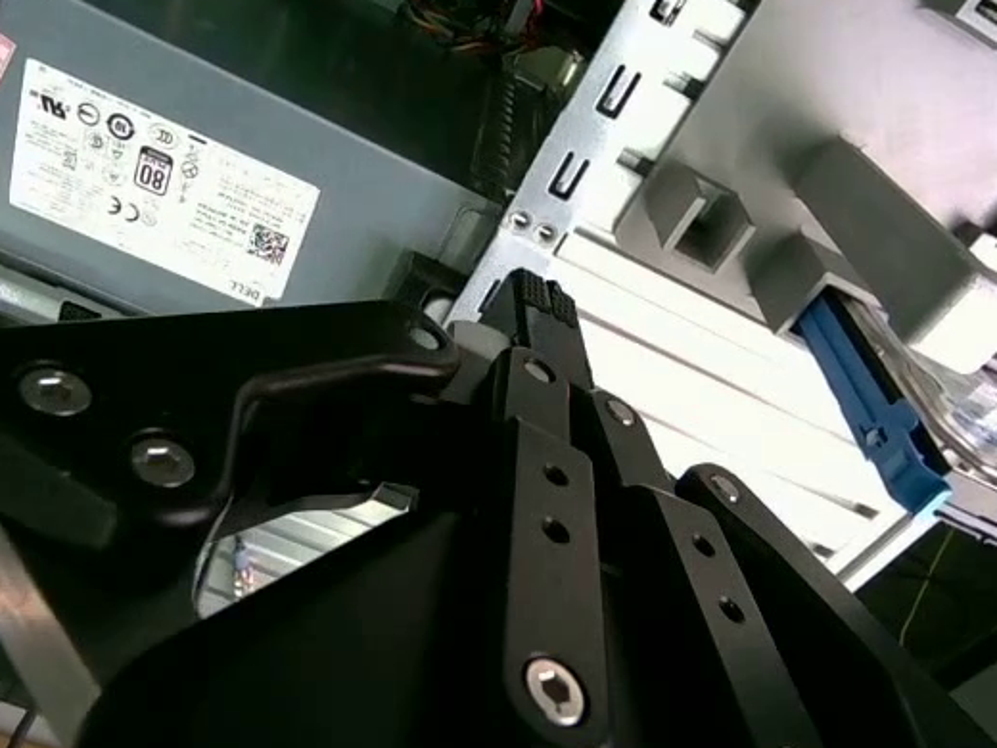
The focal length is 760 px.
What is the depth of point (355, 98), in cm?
21.2
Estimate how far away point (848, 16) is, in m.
0.309
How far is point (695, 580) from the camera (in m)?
0.086
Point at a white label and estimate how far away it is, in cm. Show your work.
Position in the image: (115, 173)
Endpoints: (18, 130), (298, 248)
Apparent size = √((298 − 18)² + (248 − 130)²) = 304 px
Real size ≈ 7.7 cm
Distance = focal length × real size / apparent size = 760 × 7.7 / 304 = 19.2 cm
